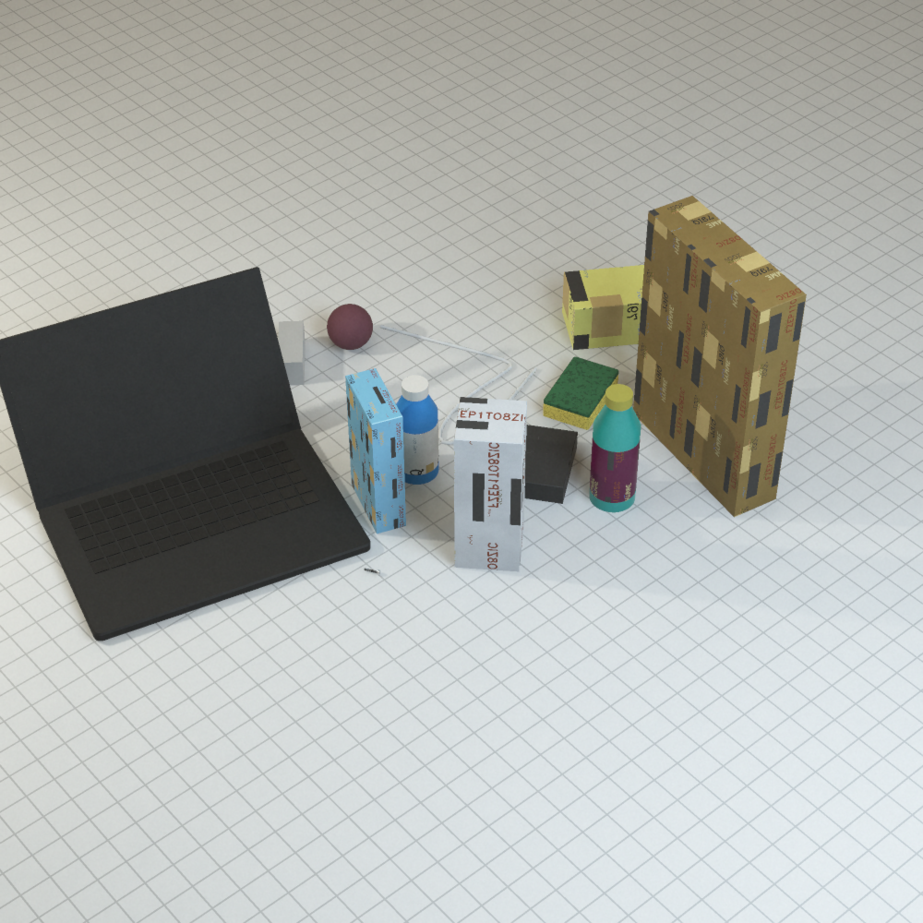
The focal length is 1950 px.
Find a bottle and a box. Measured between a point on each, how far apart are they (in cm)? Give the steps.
Bottle: pixel (615, 452), depth ≈ 213.4 cm
Box: pixel (716, 353), depth ≈ 209.6 cm
Offset across the image ≈ 15.0 cm
Depth offset = 213.4 - 209.6 = 3.8 cm
Straight-line distance = √(offset across the image² + depth offset²) = √(15.0² + 3.8²) = 15.5 cm
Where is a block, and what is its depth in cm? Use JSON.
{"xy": [293, 350], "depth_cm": 235.1}
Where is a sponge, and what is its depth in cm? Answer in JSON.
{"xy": [580, 392], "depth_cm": 230.7}
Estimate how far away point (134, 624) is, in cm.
206.0
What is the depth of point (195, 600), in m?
2.083
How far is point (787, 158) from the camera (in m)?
2.711
